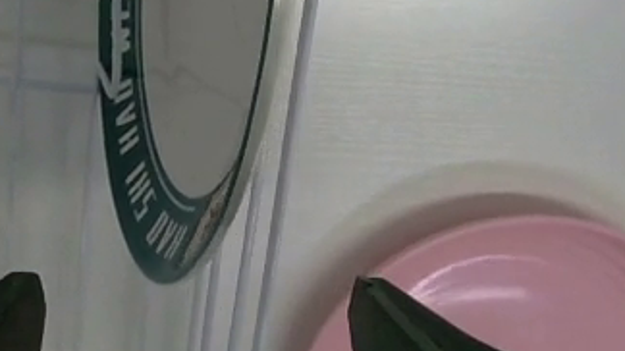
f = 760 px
Input: Would you say the pink plate seen at (556, 317) is left or right of the gripper? Tell me briefly.
Output: The pink plate seen at (556, 317)? right.
Input: Going 5 cm along the direction the fingers point: short of the pink plate seen at (556, 317) still? Answer yes or no.
Output: yes
